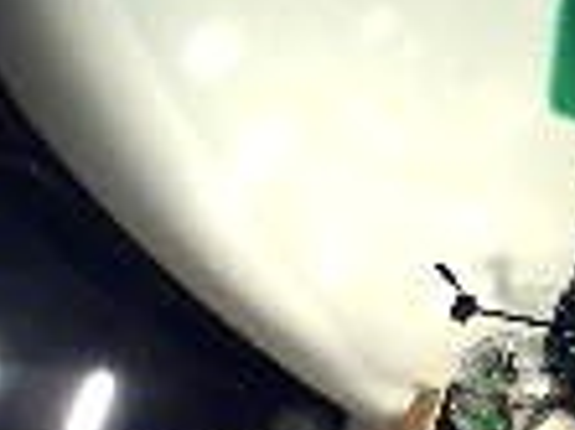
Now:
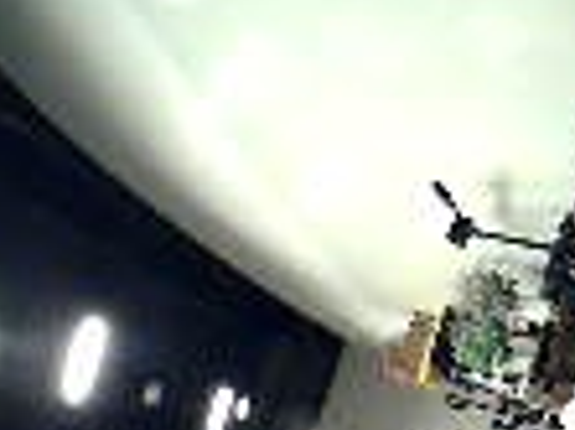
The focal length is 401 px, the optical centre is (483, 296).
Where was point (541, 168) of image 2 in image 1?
[538, 248]
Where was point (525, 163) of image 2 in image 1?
[523, 243]
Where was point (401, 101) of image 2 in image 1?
[408, 186]
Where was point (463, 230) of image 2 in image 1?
[465, 308]
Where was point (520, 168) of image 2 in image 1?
[518, 248]
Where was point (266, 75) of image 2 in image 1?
[285, 156]
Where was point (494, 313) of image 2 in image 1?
[496, 387]
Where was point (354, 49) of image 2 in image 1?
[367, 138]
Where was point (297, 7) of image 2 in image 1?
[316, 98]
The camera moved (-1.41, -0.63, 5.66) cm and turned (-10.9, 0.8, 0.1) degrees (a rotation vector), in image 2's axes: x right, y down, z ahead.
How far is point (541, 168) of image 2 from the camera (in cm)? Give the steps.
Same point in image 1: (538, 248)
Lens distortion: small
With the camera's turn undone = (538, 248) rotated by (10.9, -0.8, -0.1) degrees = (534, 168)
Disparity in x = 534 - 541 = -7 px, too small to triangulate
Estimated depth: about 102.8 cm
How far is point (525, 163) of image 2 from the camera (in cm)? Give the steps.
Same point in image 1: (523, 243)
Lens distortion: small
With the camera's turn undone = (523, 243) rotated by (10.9, -0.8, -0.1) degrees = (519, 162)
Disparity in x = 519 - 525 = -6 px, too small to triangulate
Estimated depth: about 103.0 cm
